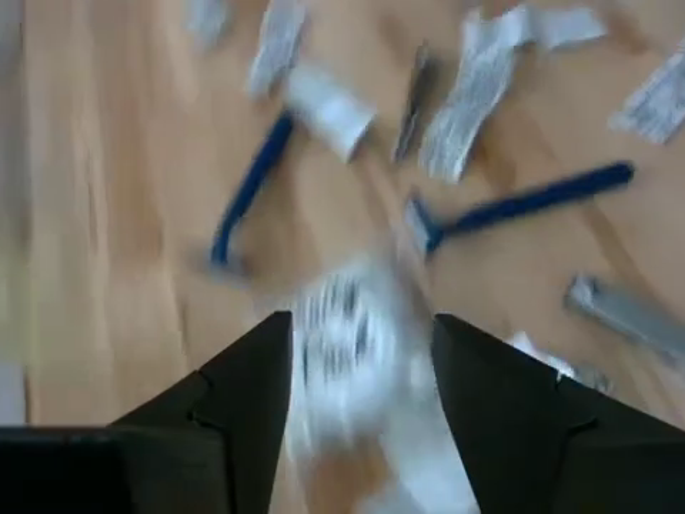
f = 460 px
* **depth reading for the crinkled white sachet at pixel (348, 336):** 23.3 cm
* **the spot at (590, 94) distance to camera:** 26.9 cm
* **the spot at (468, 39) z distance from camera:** 30.0 cm
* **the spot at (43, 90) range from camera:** 35.8 cm
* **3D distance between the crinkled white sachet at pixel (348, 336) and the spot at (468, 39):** 20.6 cm
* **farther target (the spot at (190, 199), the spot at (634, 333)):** the spot at (190, 199)
